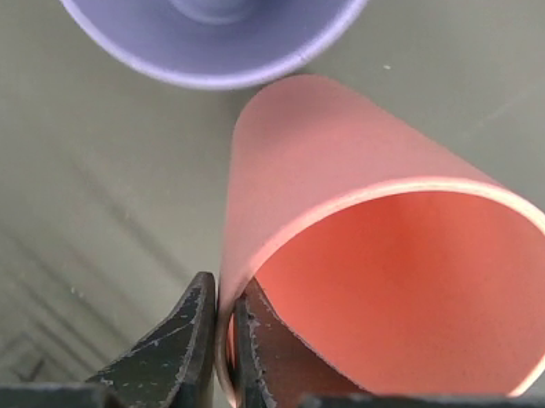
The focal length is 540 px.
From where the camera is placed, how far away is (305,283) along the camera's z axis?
0.20 meters

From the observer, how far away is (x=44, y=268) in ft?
0.94

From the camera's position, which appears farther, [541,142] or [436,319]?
[541,142]

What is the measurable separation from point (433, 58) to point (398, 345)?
158 millimetres

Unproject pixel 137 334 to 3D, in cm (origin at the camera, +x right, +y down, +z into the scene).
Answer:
(-7.7, 7.4, 30.3)

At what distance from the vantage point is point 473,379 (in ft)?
0.48

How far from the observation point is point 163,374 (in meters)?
0.08

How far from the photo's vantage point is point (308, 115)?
0.19 metres

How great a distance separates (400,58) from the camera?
26.9 cm

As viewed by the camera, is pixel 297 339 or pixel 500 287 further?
pixel 500 287

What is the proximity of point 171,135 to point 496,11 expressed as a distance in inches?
6.63

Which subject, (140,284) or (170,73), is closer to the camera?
(170,73)

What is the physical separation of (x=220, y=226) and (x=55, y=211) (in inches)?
3.40

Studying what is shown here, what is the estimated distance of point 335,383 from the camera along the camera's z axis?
0.08 m

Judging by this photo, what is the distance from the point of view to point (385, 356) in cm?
16.8

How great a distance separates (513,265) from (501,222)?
0.01 metres

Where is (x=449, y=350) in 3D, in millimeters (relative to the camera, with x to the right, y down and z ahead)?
(51, 43, 159)

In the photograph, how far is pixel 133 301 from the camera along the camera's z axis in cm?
29.6

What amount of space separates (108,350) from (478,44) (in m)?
0.26

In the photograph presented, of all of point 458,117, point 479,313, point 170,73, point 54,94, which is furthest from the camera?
point 458,117

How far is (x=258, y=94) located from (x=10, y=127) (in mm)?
124

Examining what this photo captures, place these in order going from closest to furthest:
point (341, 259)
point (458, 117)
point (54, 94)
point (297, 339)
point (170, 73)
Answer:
point (297, 339), point (170, 73), point (341, 259), point (54, 94), point (458, 117)

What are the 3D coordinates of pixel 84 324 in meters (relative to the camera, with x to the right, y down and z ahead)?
(-0.106, 0.068, 0.298)
